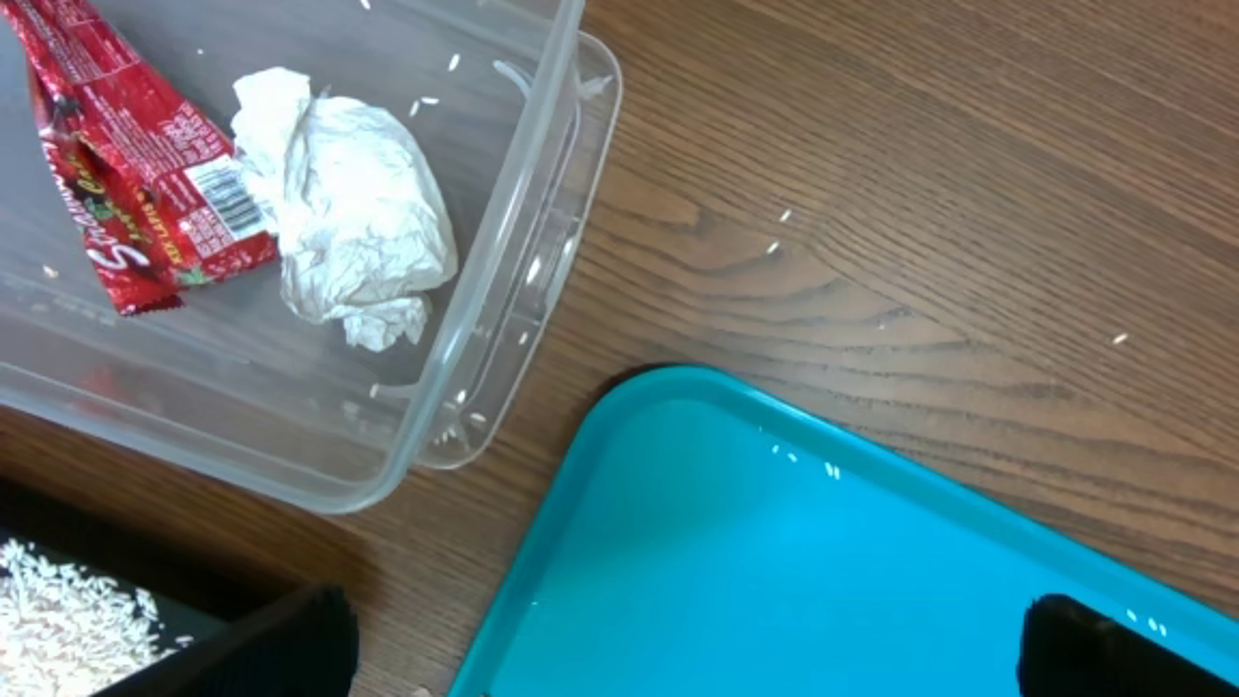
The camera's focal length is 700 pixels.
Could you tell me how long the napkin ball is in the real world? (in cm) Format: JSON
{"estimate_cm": 10.2}

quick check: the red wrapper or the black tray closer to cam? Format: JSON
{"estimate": "red wrapper"}

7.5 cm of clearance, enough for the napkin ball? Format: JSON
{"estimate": true}

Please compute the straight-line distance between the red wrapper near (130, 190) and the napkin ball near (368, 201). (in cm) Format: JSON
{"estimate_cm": 7.4}

